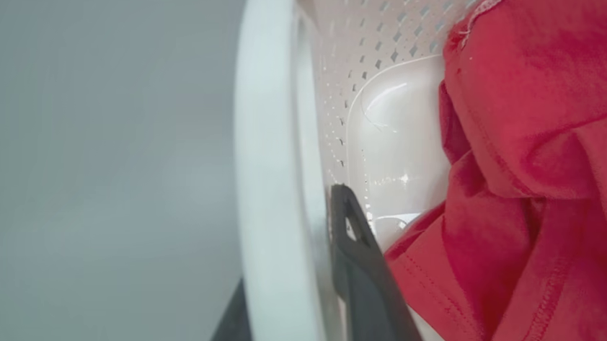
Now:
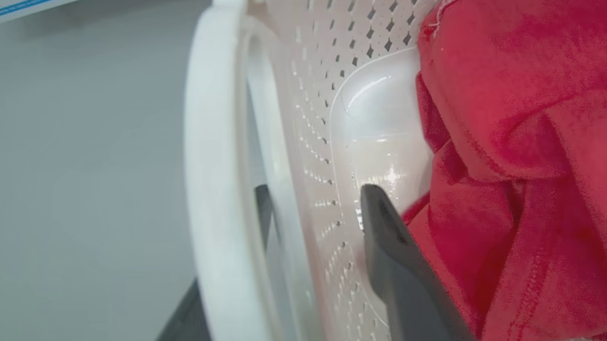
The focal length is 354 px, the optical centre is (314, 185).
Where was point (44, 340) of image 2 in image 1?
[91, 86]
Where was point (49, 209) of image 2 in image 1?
out of view
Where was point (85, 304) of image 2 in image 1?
[123, 61]
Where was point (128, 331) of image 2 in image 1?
[154, 79]
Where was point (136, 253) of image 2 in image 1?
[161, 26]
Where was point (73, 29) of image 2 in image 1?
out of view
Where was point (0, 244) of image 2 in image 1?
[60, 20]
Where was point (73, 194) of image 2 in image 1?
out of view
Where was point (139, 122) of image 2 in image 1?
out of view
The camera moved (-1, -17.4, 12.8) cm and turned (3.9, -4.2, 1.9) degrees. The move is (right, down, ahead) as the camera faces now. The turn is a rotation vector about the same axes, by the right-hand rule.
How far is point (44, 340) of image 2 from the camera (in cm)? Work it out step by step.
Same point in image 1: (91, 86)
Lens distortion: too large to triangulate
Estimated depth: about 23.7 cm
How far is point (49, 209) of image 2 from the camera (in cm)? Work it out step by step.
Same point in image 1: out of view, so can't triangulate
Estimated depth: about 24.0 cm
